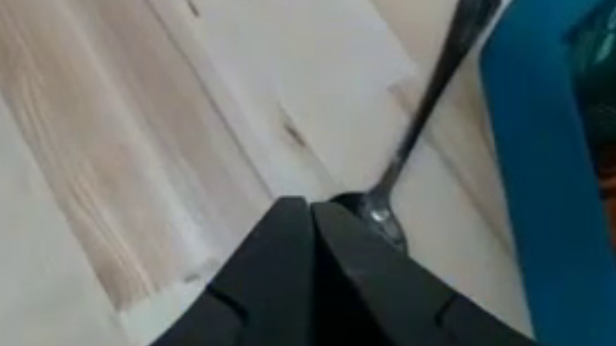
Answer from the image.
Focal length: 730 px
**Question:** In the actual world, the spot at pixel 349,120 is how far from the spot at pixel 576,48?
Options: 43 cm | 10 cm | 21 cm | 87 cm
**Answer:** 10 cm

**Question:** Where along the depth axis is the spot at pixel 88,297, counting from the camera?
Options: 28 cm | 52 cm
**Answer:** 28 cm

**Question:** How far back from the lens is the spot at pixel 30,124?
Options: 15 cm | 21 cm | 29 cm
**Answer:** 29 cm

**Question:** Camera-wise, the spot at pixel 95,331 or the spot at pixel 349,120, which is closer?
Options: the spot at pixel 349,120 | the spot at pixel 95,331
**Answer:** the spot at pixel 95,331

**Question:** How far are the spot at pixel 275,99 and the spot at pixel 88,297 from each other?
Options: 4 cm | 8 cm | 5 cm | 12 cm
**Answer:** 12 cm

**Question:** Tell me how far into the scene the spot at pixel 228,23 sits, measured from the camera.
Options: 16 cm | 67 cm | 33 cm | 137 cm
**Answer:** 33 cm

